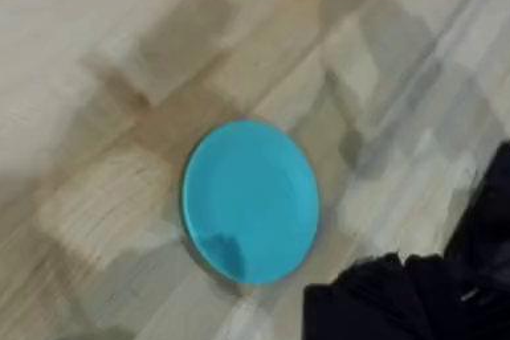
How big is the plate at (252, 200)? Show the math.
Actual size ≈ 11.5 cm
Edge pixels: (249, 121), (249, 285)
Size in pixels = 285 - 121 = 164 px
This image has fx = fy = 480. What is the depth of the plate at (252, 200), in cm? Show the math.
Distance from the camera = focal length * actual size / size in pixels = 480 * 11.5 / 164 = 33.7 cm
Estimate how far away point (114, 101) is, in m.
0.288
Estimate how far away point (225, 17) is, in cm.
34.2
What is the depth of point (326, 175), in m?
0.396
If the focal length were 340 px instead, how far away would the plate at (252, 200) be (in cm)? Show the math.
Distance from the camera = focal length * actual size / size in pixels = 340 * 11.5 / 164 = 23.8 cm
